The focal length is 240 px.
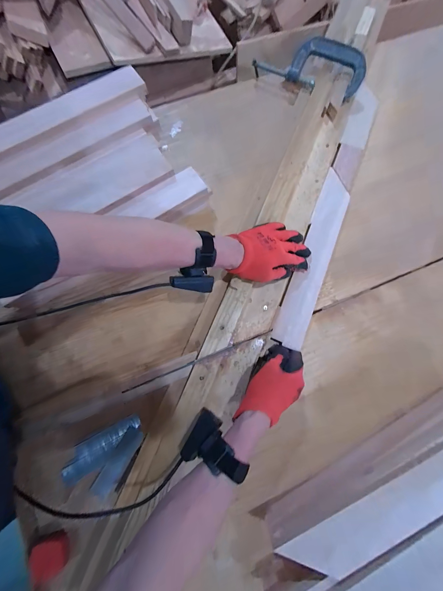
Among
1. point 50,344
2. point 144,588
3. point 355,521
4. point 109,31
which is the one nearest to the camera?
point 144,588

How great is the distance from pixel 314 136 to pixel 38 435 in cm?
81.3

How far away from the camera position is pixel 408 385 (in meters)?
0.450

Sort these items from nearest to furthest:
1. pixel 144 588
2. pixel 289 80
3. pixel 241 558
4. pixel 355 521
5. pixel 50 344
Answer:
pixel 144 588, pixel 355 521, pixel 241 558, pixel 50 344, pixel 289 80

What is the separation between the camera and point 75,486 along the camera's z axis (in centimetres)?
40.7

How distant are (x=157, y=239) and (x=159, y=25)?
913mm

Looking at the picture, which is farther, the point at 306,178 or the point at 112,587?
the point at 306,178

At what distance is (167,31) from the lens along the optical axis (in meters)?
0.774

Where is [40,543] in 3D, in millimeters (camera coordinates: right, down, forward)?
(-281, 386, 378)

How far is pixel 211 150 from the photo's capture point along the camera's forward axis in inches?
22.58

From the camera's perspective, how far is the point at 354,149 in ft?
1.902

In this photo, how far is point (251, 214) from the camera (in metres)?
0.528

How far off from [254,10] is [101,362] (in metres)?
1.357

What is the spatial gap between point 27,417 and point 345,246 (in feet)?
2.221

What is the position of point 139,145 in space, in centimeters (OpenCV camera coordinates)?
(-16.7, -30.5, 49.3)

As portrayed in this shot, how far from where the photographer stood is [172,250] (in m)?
0.340

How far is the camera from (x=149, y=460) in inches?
15.53

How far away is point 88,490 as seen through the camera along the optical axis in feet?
1.325

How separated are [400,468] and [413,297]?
319mm

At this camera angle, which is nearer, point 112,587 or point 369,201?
point 112,587

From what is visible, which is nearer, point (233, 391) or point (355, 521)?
point (355, 521)

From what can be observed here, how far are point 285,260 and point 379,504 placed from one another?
0.370 meters

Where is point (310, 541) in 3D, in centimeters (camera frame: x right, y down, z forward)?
(11.1, 30.6, 30.2)
